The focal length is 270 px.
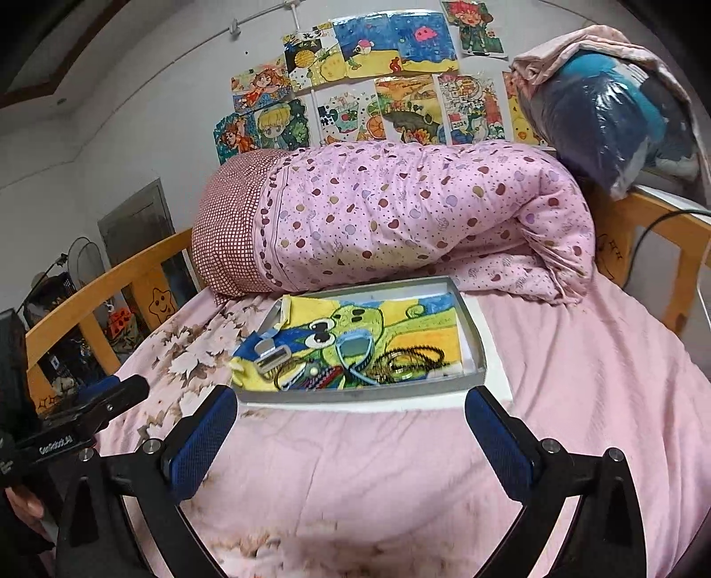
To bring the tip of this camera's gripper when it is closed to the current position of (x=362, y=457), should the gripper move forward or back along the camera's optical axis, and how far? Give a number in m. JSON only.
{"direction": "forward", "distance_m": 0.139}

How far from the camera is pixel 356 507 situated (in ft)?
0.706

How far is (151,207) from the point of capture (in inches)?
51.12

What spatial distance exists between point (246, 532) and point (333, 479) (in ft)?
0.375

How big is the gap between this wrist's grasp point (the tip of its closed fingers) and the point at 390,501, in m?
0.174

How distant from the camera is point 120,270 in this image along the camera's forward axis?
0.479 metres

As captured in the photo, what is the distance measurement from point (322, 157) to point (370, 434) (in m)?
0.601

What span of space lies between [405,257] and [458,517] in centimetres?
41.6

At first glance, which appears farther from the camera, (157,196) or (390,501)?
(157,196)

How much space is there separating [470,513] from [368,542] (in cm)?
9.5

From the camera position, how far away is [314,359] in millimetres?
431

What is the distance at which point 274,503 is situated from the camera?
227 mm

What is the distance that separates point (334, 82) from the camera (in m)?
0.889

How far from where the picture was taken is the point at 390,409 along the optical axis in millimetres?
319

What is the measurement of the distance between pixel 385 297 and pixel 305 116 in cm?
99.4

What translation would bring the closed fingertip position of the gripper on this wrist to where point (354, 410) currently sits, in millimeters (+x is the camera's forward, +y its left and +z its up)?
(202, -4, -91)

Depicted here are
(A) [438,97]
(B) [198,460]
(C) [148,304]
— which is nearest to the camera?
(B) [198,460]

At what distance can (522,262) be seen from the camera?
17.39 inches

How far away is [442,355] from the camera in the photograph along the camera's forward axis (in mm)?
362

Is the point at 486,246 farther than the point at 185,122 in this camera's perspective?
No

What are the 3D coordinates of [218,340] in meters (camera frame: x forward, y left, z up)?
(0.536, 0.281, -0.067)

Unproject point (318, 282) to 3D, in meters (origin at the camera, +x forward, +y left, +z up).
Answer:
(0.607, 0.071, 0.062)

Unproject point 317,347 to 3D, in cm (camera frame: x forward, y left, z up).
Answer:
(45.4, 5.5, -6.4)

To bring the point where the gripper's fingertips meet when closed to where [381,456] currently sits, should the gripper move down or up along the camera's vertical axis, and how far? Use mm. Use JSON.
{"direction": "down", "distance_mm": 122}

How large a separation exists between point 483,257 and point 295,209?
0.403 meters

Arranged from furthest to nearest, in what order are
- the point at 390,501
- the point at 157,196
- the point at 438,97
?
the point at 157,196
the point at 438,97
the point at 390,501
